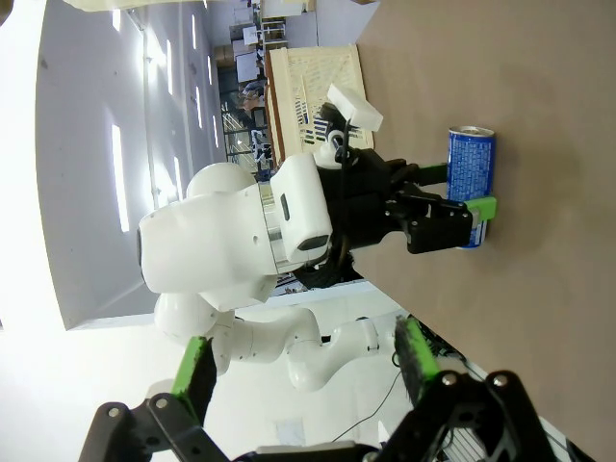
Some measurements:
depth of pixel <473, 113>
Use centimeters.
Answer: 35.6 cm
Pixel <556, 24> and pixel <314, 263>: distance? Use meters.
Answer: 0.306 m
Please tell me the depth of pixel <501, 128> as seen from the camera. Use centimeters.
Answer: 31.1 cm
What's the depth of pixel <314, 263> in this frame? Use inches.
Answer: 12.0 in
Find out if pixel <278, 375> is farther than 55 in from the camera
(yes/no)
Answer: Yes
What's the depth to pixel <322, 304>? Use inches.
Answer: 72.1 in
